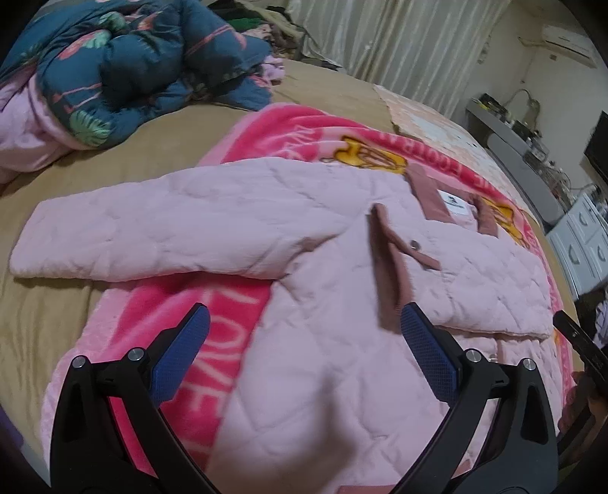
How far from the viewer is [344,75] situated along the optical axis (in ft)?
3.909

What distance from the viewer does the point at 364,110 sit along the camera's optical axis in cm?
74.3

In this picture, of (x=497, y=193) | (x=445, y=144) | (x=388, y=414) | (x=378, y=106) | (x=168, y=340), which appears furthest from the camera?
(x=378, y=106)

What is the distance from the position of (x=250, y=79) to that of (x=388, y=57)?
2149 mm

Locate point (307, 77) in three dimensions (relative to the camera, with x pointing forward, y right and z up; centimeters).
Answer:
(92.3, 1.9, 78.7)

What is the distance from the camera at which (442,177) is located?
1.658 ft

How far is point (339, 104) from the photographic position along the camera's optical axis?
0.711 m

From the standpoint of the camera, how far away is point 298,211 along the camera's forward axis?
0.828 ft

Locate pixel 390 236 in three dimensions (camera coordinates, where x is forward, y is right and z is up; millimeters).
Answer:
(233, 90, 6)

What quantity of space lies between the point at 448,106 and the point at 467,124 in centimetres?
40.1

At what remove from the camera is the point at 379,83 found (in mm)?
2017

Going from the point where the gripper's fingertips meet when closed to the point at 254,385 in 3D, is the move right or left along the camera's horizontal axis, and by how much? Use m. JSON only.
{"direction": "left", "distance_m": 0.034}

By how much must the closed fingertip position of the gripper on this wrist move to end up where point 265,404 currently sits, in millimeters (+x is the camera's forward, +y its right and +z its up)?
(1, -26, -77)

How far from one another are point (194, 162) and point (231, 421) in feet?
1.232

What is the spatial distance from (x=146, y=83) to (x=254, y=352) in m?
0.612

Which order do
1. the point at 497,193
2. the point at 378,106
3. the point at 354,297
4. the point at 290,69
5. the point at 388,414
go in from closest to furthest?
the point at 388,414
the point at 354,297
the point at 497,193
the point at 378,106
the point at 290,69

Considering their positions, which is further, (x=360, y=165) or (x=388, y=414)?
(x=360, y=165)

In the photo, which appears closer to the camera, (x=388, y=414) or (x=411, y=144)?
(x=388, y=414)

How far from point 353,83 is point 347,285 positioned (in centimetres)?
126.9

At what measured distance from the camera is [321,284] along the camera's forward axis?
211 millimetres

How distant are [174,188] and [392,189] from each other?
316 millimetres

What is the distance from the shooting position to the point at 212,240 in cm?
19.7

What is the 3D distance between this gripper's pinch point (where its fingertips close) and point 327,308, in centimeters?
7.4

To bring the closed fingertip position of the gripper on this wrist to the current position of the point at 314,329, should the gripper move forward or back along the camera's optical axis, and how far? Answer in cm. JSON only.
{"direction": "forward", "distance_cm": 5.2}

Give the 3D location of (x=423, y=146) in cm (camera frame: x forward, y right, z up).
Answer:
(51.3, 31.0, 24.6)

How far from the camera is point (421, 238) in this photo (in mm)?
252

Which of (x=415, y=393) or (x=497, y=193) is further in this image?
(x=497, y=193)
